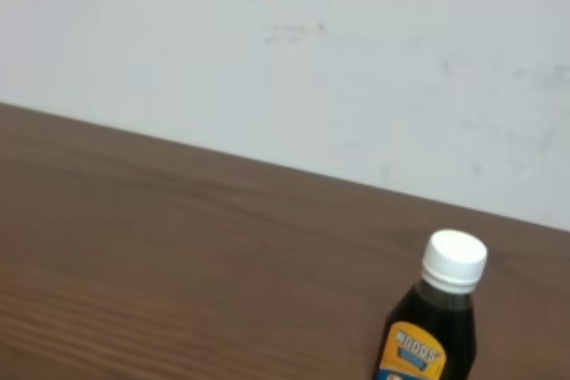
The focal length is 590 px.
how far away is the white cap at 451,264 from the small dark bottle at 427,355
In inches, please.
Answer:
2.2 inches
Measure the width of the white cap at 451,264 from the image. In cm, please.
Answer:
3.0 centimetres
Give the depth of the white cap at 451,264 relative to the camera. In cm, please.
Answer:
29.0 centimetres
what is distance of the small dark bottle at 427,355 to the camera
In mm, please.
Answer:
315 millimetres
